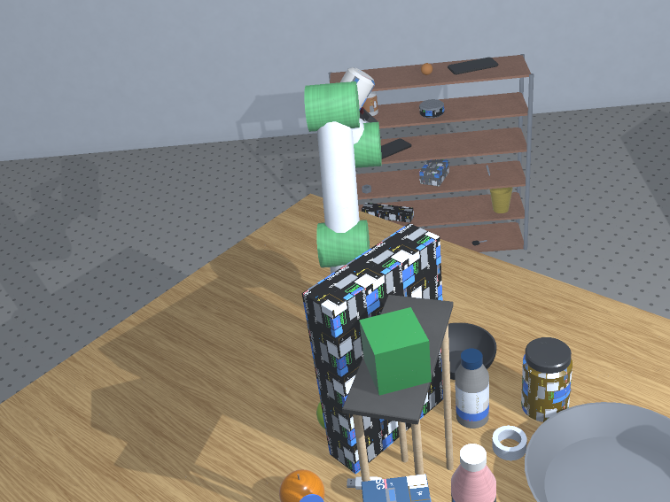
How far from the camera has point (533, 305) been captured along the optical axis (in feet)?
4.407

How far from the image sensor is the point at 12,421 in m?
1.252

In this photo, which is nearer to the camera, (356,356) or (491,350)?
(356,356)

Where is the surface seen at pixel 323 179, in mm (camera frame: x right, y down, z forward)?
(-19, -114, 1235)

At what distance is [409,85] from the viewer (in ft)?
8.469

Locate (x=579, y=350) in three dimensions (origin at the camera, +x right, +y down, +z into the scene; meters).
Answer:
(0.390, 0.158, 1.240)

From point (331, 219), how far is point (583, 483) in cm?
53.4

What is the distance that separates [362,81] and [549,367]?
0.674 metres

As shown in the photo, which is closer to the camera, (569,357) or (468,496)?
(468,496)

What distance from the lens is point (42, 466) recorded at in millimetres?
1167

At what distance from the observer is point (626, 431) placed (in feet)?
3.544

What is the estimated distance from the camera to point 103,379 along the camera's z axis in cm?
131.1

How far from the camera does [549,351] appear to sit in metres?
1.085

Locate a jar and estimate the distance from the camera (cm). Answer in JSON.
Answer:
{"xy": [546, 378], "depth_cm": 107.0}

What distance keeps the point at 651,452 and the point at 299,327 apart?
0.598 m

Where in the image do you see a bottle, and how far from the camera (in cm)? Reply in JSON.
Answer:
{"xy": [471, 390], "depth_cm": 108.9}

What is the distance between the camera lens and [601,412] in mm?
1086

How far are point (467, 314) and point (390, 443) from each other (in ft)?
1.027

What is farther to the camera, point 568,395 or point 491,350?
point 491,350
